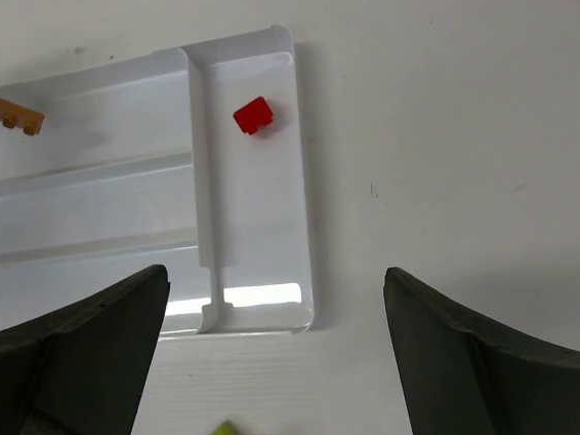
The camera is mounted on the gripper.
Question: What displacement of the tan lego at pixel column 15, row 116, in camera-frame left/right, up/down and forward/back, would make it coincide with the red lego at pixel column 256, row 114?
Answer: Right 8 inches / up 0 inches / forward 0 inches

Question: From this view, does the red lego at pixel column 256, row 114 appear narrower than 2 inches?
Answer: Yes

